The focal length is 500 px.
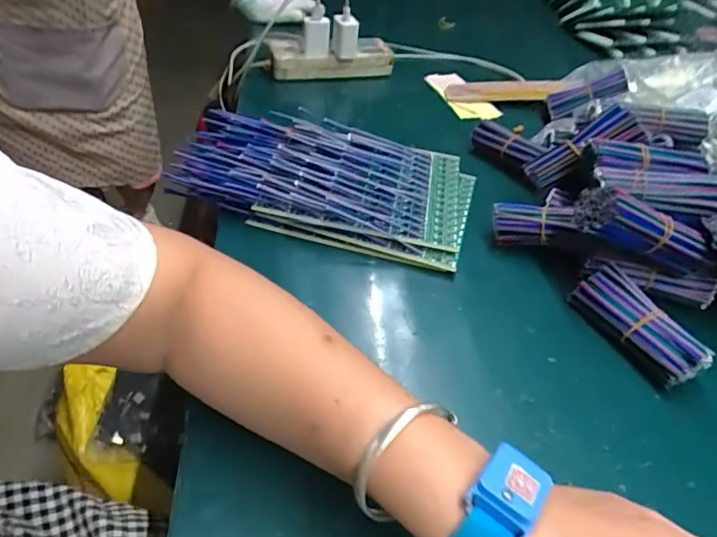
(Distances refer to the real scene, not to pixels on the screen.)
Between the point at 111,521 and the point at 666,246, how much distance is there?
47.4 cm

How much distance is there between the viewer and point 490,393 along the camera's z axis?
37.1 cm

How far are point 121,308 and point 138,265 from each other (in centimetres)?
2.3

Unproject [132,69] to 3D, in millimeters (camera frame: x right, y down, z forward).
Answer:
(-446, -394, 943)

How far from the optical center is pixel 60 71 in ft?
2.89

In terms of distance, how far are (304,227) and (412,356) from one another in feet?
0.53

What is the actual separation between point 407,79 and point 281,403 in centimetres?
70.3

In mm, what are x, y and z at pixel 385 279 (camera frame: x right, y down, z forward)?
(23, 9, 445)

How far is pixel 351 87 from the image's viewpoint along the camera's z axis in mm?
786

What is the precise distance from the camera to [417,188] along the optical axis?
53.2 centimetres

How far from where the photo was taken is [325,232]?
469mm

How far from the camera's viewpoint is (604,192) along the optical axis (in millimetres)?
424

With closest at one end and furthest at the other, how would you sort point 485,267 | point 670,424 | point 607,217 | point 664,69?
point 670,424, point 607,217, point 485,267, point 664,69

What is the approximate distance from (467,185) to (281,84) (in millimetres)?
358

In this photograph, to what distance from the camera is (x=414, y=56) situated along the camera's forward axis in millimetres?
923

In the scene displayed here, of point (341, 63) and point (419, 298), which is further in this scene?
point (341, 63)

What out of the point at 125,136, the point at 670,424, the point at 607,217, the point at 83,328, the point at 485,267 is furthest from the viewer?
the point at 125,136

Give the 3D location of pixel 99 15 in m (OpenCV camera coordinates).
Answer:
(-0.452, -0.442, 0.828)

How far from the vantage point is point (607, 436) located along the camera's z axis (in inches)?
14.05

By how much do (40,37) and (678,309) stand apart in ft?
3.35

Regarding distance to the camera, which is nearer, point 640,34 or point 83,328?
point 83,328

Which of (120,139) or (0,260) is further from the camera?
(120,139)

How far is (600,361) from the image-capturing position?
41.3 cm
